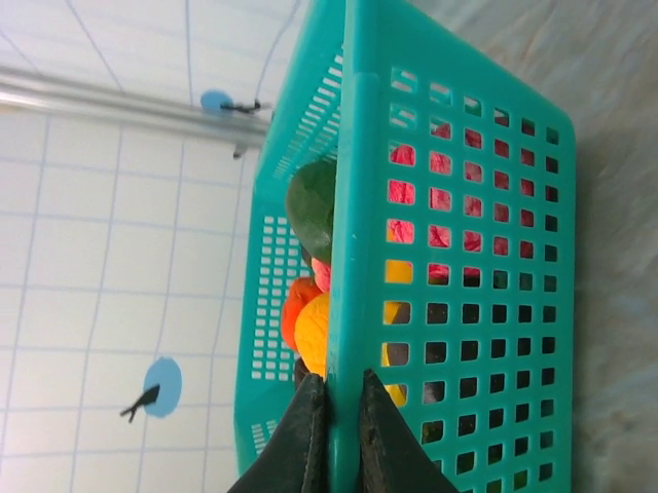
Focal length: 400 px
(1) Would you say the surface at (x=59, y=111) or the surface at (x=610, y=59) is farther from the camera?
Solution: the surface at (x=59, y=111)
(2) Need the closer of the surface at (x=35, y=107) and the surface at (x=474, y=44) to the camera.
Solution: the surface at (x=474, y=44)
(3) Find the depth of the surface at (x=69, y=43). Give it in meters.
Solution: 0.405 m
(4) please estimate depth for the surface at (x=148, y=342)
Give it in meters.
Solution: 0.556 m
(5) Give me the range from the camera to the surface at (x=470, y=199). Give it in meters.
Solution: 0.133 m
